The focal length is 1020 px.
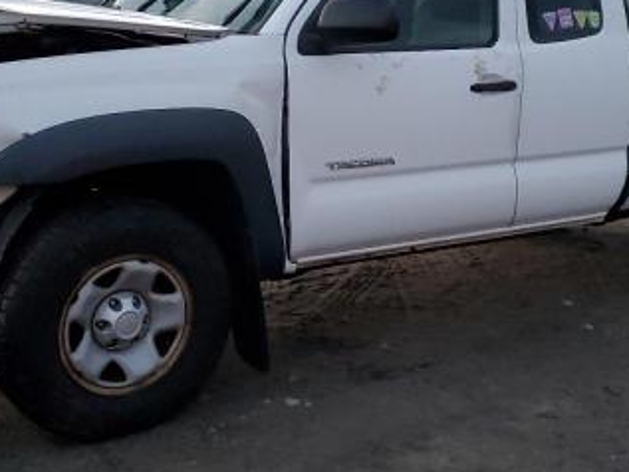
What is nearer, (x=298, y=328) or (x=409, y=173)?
(x=409, y=173)

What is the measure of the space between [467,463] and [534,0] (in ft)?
7.14

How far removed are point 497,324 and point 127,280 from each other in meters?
2.32

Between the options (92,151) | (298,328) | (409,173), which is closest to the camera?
(92,151)

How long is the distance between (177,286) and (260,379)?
0.87m

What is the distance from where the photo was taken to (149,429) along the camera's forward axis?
12.8 ft

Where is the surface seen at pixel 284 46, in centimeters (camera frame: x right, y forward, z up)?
(-11, 392, 73)

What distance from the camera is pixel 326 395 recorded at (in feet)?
14.3

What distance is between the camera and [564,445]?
3.97m

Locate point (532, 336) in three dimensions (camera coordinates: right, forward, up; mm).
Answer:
(1107, 5186, -506)

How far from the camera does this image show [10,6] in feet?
11.7

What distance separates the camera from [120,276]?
12.1 feet

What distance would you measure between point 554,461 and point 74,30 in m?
2.36

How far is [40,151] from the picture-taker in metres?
3.38

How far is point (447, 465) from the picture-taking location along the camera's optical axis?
3.76 m

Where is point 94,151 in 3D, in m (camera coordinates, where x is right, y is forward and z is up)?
(-0.75, 3.47, 0.29)

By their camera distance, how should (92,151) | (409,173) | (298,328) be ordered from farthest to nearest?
1. (298,328)
2. (409,173)
3. (92,151)

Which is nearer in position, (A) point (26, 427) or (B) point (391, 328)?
(A) point (26, 427)

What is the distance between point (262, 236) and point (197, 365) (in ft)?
1.81

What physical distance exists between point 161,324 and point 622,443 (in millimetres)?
1839

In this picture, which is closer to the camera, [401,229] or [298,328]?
[401,229]

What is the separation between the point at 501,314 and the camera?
18.0 ft

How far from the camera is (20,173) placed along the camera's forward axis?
3359mm
